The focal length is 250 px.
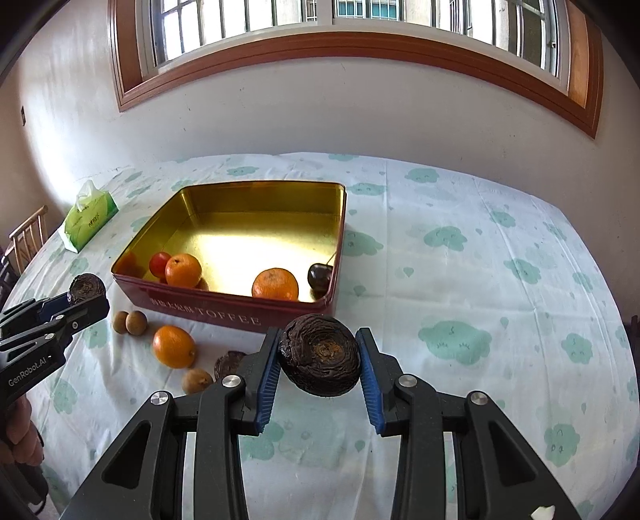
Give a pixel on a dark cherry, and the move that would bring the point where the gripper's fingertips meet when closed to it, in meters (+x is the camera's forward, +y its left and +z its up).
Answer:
(319, 276), offset (0.091, 0.001, 0.032)

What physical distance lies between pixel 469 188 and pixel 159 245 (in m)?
0.514

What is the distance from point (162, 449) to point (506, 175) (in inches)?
29.21

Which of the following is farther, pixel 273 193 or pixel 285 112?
pixel 285 112

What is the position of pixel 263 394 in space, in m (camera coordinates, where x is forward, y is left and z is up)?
(0.072, 0.018, -0.040)

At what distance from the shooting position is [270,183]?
11.53 inches

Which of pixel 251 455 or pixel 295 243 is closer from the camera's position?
pixel 251 455

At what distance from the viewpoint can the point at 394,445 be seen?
13.5 centimetres

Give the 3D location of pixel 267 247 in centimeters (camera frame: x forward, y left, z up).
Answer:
(27.9, 6.0, 2.8)

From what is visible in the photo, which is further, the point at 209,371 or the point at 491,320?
the point at 491,320

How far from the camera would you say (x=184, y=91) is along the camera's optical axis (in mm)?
502

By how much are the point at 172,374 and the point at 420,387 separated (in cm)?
19.9

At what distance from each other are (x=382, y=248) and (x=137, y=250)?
0.291 meters

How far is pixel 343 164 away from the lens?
42.7 cm

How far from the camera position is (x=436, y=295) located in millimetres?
224

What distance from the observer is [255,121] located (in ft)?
1.821

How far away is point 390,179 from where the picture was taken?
0.391 meters

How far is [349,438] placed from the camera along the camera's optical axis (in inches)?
5.60
